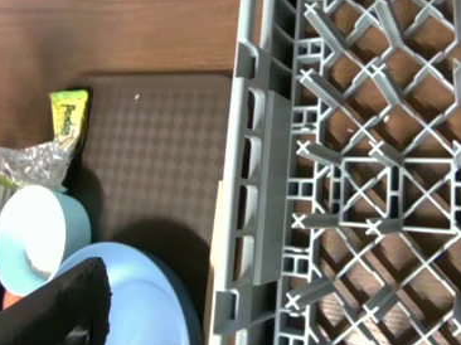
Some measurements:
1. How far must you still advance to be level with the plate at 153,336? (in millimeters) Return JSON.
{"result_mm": 221}
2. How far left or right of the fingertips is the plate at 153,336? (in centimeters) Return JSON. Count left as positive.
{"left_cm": 14.2}
